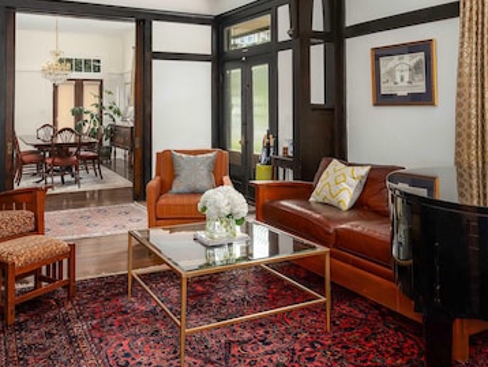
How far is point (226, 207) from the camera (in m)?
3.045
